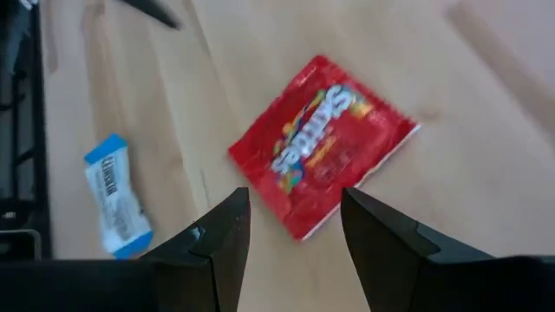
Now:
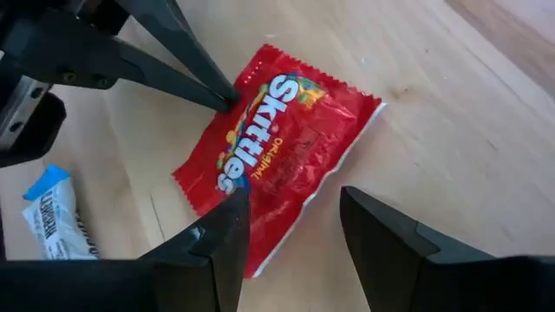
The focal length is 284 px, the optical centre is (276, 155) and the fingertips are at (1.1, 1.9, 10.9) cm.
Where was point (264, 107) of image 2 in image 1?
[320, 109]
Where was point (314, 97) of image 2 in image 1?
[364, 110]
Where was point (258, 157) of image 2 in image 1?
[313, 149]
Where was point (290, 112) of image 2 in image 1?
[343, 118]
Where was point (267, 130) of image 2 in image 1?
[323, 129]
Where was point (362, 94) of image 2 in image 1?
[402, 116]
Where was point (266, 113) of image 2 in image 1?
[322, 116]
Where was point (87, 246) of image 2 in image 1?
[138, 207]
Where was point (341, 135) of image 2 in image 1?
[382, 144]
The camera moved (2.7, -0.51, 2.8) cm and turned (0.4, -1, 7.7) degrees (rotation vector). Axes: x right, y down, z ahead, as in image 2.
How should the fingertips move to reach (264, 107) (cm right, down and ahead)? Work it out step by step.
Same point in image 1: (320, 109)
Lens distortion: small
Without the rotation = (320, 109) rotated by (-0.4, 1, -7.7) degrees = (319, 105)
Disparity in x = 319 - 264 = 55 px
Pixels from centre = 319 - 276 = 43 px
Depth = (focal length × move right - pixels from centre × move ahead) / disparity = (284 × 2.7 - 43 × 2.8) / 55 = (766.8 - 120.4) / 55 = 646.4 / 55 = 11.8 cm
Right of the camera = (x - centre x) × depth / focal length = (264 - 276) × 11.8 / 284 = -0.5 cm
Down from the camera = (y - centre y) × depth / focal length = (107 - 155) × 11.8 / 284 = -2.0 cm
From the fingertips = (right, down, depth) - fingertips = (-0.5, -2.0, 11.8) - (1.1, 1.9, 10.9) = (-1.6, -3.9, 0.9) cm
Between the fingers? no
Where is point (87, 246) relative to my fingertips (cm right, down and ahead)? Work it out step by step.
Same point in image 1: (138, 207)
Lens distortion: small
Without the rotation = (138, 207) rotated by (-0.4, 1, -7.7) degrees = (152, 226)
Disparity in x = 152 - 87 = 65 px
Pixels from centre = 152 - 276 = -124 px
Depth = (focal length × move right - pixels from centre × move ahead) / disparity = (284 × 2.7 - (-124) × 2.8) / 65 = (766.8 - (-347.2)) / 65 = 1114 / 65 = 17.1 cm
Right of the camera ≈ -11.6 cm
Down from the camera ≈ 5.6 cm
From the fingertips = (right, down, depth) - fingertips = (-11.6, 5.6, 17.1) - (1.1, 1.9, 10.9) = (-12.7, 3.7, 6.2) cm
Between the fingers? no
